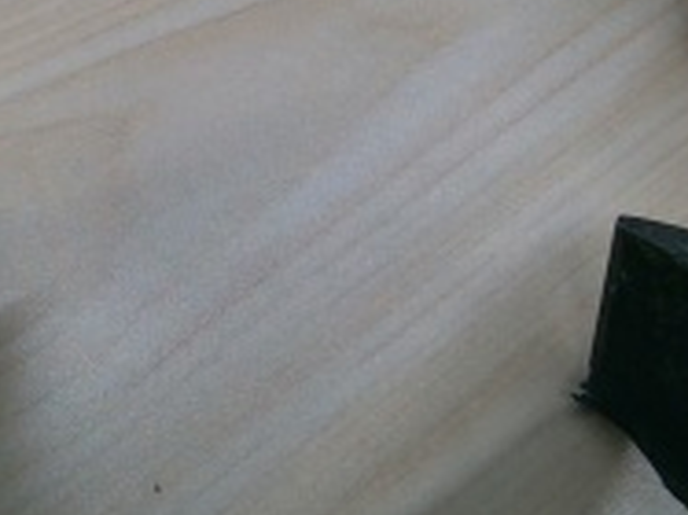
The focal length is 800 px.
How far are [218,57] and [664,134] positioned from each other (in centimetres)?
7.5

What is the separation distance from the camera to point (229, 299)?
11.7 cm

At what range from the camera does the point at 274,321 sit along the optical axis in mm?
117

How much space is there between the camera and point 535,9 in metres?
0.15

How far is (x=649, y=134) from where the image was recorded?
0.14 metres

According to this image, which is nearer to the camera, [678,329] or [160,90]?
[678,329]

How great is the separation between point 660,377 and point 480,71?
0.07 meters

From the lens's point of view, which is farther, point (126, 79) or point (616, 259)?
point (126, 79)

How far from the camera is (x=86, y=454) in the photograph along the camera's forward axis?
0.10 meters

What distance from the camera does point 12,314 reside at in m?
0.11

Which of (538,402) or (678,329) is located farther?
(538,402)

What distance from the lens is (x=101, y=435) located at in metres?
0.11

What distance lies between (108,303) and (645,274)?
2.74 inches

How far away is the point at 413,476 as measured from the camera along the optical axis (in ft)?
0.37

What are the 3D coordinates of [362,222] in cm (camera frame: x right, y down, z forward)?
(0.2, -0.6, 12.5)

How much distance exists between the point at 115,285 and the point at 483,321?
0.05m

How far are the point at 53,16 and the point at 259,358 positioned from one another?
0.231ft

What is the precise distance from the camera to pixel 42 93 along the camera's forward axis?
125 mm

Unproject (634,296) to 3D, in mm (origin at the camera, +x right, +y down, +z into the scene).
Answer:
(32, 4, 95)

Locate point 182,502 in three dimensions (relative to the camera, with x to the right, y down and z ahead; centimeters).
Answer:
(-2.2, 3.2, 10.5)
